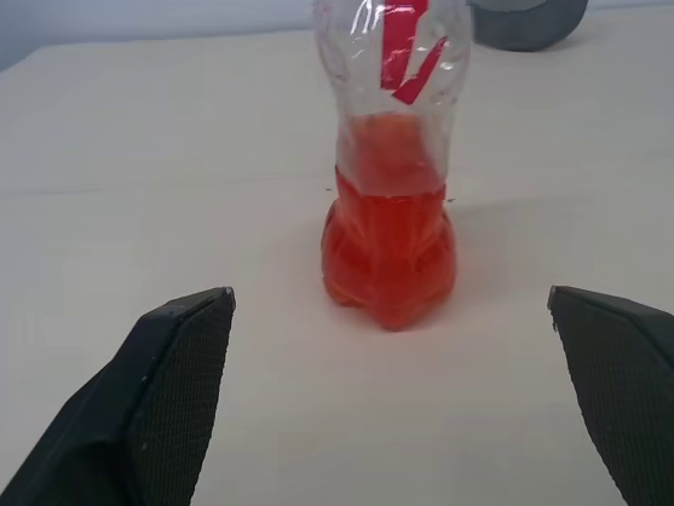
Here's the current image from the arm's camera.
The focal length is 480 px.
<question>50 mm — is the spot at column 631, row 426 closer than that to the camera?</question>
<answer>no</answer>
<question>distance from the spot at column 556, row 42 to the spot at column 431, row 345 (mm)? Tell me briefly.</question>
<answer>Somewhere around 425 mm.</answer>
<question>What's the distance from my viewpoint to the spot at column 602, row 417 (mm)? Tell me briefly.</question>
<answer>About 80 mm.</answer>
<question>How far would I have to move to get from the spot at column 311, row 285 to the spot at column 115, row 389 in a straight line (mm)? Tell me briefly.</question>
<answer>Approximately 167 mm.</answer>
